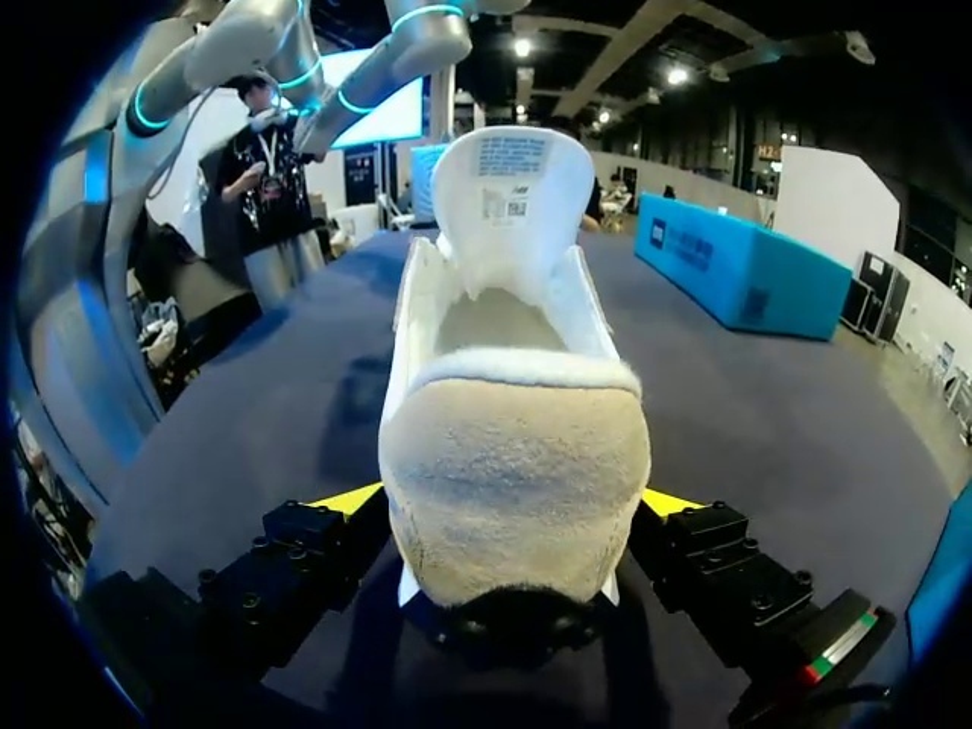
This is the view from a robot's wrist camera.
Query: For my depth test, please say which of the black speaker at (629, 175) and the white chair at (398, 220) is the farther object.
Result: the black speaker
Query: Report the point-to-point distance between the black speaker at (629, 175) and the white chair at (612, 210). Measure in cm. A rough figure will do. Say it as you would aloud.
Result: one hundred thirty-three centimetres
